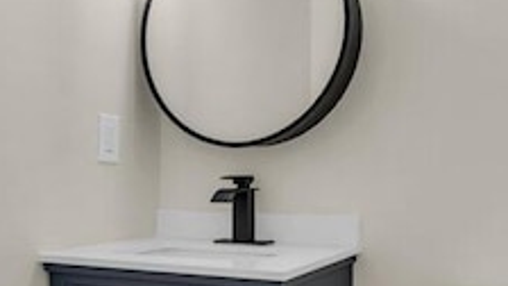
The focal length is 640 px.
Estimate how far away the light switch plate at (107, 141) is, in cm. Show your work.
Edge pixels: (110, 113), (108, 163)
True size ≈ 13.5 cm
Apparent size = √((110 − 108)² + (163 − 113)²) = 50 px
Distance from the camera = focal length × true size ÷ apparent size = 640 × 13.5 ÷ 50 = 172.8 cm
